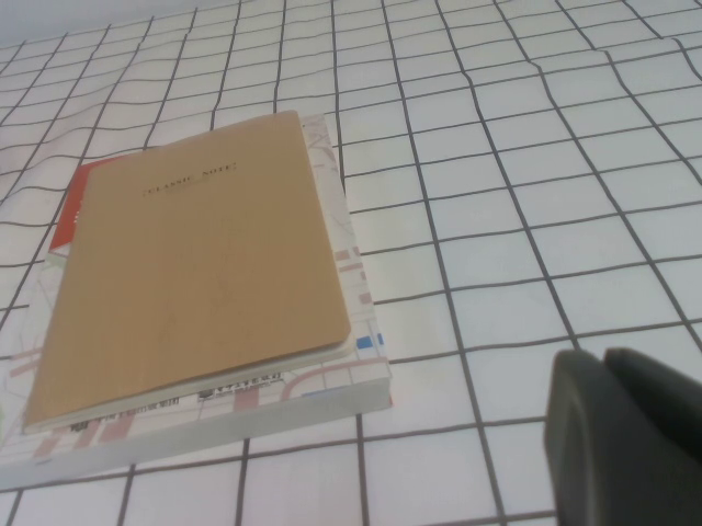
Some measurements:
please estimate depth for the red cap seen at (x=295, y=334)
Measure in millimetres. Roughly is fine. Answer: red cap not found
Kindly provide the distance between the point at (x=453, y=119) and the point at (x=621, y=145). Measure in millimetres. Roughly is fine. Answer: 107
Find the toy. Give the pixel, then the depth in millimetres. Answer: not in frame
Estimate the camera's range to the brown notebook seen at (x=187, y=252). Measure in millimetres. Roughly is fine. Answer: 343
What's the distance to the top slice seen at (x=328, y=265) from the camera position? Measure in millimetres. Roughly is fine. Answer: not found
farther from camera: the point at (x=37, y=281) or the point at (x=461, y=58)? Answer: point at (x=461, y=58)
